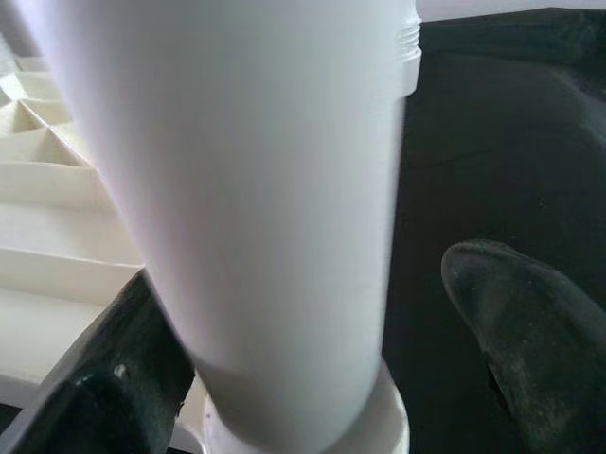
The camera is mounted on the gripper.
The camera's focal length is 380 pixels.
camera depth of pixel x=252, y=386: 0.062 meters
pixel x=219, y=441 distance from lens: 0.076 meters
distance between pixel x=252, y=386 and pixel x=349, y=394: 0.018 meters
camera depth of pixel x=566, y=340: 0.062 meters
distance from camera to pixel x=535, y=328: 0.068 meters
